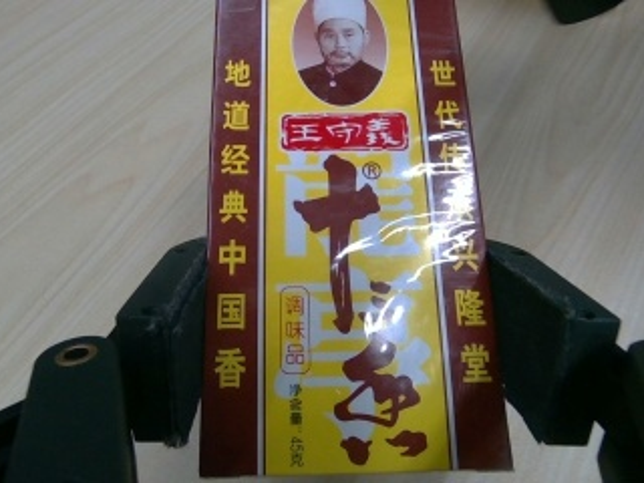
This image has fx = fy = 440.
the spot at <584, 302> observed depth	0.07 metres
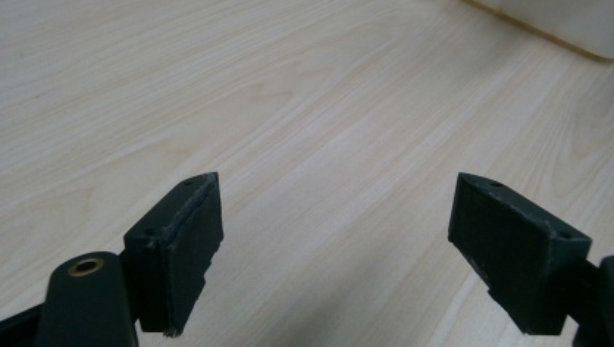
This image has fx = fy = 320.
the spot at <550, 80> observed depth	0.25 metres
